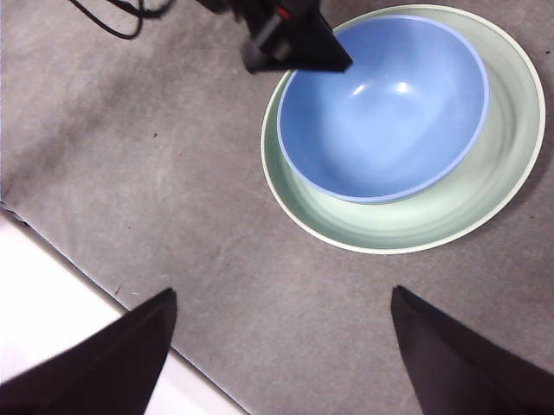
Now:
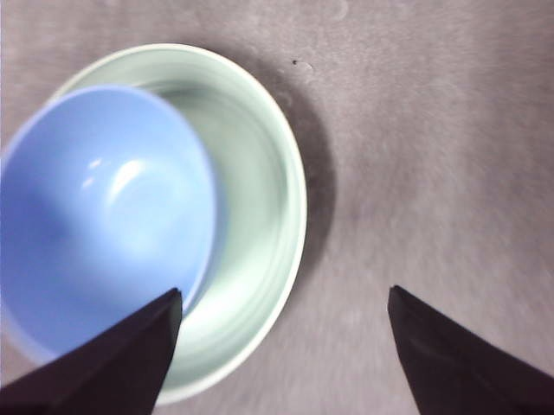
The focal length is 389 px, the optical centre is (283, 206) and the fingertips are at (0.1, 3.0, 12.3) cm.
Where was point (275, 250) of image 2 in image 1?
[477, 192]
